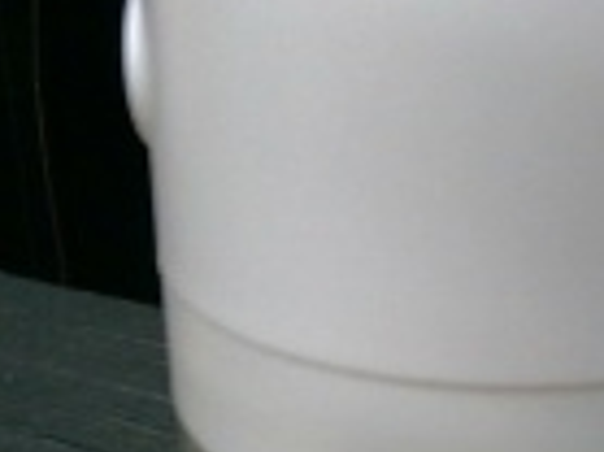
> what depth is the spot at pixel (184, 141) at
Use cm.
Seen from the camera, the spot at pixel (184, 141) lies at a depth of 8.0 centimeters.
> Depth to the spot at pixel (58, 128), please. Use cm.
From where the picture was taken, the spot at pixel (58, 128) is about 128.3 centimeters away.
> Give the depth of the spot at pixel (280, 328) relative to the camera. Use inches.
The z-distance from the camera to the spot at pixel (280, 328) is 3.0 inches.
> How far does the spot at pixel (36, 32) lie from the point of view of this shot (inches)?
The spot at pixel (36, 32) appears at a camera distance of 49.0 inches.
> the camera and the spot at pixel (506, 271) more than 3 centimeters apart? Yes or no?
Yes.
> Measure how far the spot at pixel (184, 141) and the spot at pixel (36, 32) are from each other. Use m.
The real-world distance between the spot at pixel (184, 141) and the spot at pixel (36, 32) is approximately 1.233 meters.
